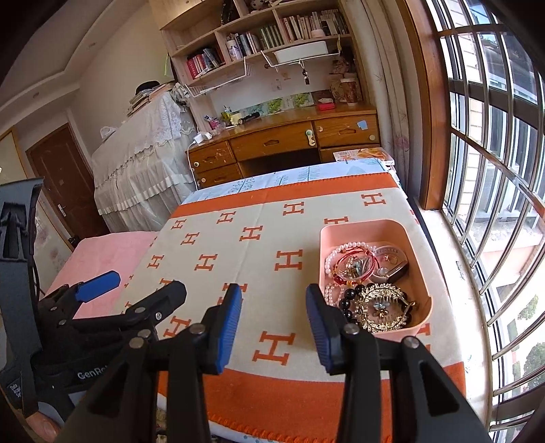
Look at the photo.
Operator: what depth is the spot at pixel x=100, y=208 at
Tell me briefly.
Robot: The range from the camera to the spot at pixel x=100, y=208 is 70.1in.
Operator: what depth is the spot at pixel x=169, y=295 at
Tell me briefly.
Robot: The range from the camera to the spot at pixel x=169, y=295 is 4.9in.
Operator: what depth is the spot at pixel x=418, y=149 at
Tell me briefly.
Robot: The range from the camera to the spot at pixel x=418, y=149 is 28.8in.
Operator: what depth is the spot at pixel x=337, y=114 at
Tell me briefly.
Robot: The range from the camera to the spot at pixel x=337, y=114 is 34.5in.
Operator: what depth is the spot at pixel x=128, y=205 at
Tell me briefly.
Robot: The range from the camera to the spot at pixel x=128, y=205 is 60.2in.
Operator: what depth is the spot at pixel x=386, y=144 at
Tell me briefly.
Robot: The range from the camera to the spot at pixel x=386, y=144 is 34.8in.
